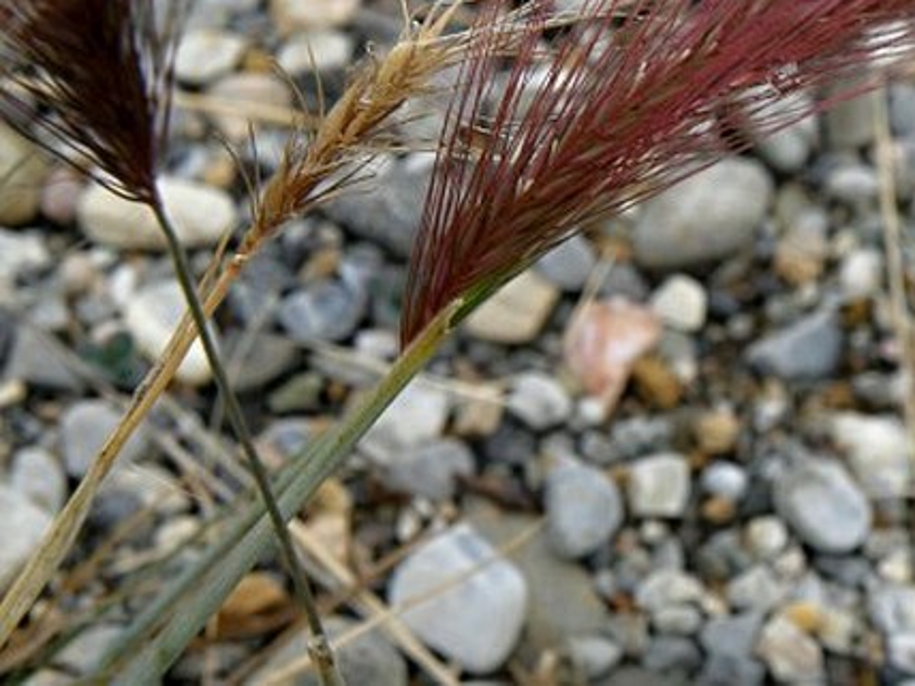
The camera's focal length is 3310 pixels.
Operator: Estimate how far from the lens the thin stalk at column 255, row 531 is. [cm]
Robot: 24 cm
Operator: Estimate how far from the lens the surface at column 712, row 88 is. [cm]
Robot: 23 cm
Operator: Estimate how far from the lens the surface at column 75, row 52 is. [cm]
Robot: 22 cm
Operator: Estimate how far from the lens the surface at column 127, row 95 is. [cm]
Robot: 22 cm
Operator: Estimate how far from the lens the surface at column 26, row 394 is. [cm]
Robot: 36 cm
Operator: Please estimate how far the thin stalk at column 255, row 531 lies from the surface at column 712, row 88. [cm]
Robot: 5 cm
